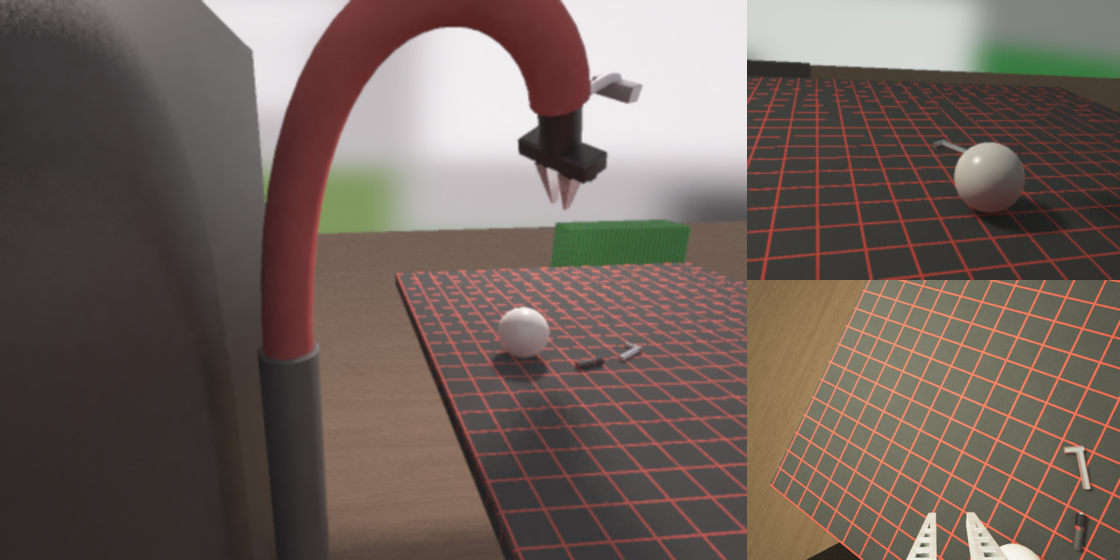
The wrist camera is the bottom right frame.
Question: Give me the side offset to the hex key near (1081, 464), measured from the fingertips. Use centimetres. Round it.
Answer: Should be 18 centimetres to the right.

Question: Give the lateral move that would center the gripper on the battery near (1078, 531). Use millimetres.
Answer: That's 171 millimetres to the right.

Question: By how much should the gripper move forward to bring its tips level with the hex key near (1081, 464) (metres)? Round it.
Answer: Still 0.15 metres.

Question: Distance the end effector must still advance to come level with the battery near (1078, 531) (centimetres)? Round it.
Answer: That'd be 11 centimetres.

